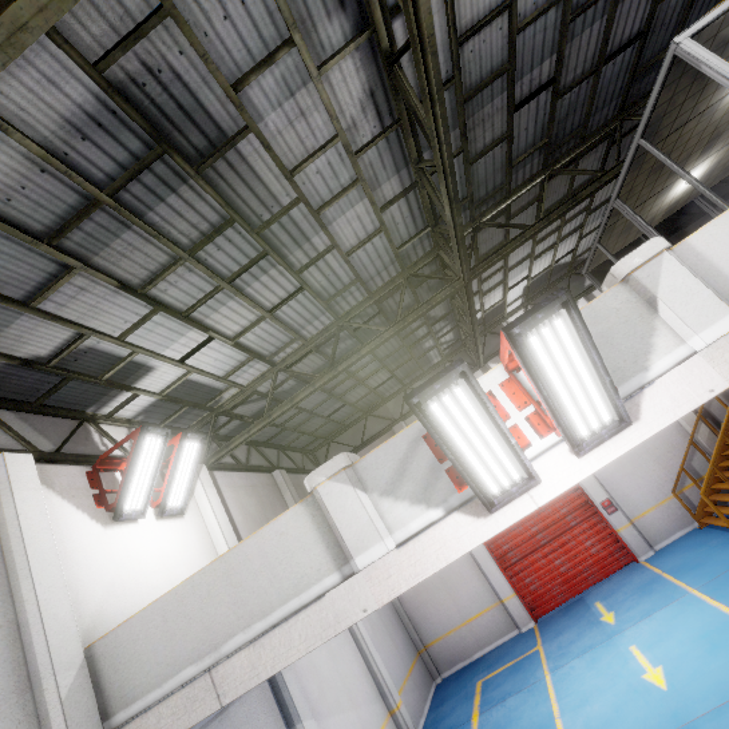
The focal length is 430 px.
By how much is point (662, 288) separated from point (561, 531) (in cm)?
1245

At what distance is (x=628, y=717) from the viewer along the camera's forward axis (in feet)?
23.3

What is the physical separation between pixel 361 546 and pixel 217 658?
86.4 inches

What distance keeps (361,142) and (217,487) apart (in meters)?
8.15

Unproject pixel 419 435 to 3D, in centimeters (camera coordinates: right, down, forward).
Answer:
(61, 79, 474)

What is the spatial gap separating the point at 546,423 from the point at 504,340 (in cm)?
125

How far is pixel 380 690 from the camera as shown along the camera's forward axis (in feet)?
35.5

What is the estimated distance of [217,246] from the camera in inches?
259

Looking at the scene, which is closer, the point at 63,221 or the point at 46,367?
the point at 63,221

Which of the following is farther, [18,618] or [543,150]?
[543,150]

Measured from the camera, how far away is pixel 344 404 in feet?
49.8

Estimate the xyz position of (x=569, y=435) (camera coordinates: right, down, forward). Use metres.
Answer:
(1.91, 0.66, 3.97)

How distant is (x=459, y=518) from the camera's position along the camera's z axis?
14.3 ft

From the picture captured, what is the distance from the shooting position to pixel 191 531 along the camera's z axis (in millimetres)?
8569

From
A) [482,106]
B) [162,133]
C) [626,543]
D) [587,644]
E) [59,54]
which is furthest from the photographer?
[626,543]

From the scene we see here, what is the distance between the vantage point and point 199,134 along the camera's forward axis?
16.7 feet

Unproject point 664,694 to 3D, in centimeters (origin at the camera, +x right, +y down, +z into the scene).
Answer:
(504, 555, 710)

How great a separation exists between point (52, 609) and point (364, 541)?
13.3ft

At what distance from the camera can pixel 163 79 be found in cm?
446

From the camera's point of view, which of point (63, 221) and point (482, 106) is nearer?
point (63, 221)

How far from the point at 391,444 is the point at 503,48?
6067 mm

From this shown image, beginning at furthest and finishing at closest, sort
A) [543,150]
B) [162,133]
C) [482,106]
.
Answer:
[543,150] → [482,106] → [162,133]

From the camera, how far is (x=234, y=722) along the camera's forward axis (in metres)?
6.71
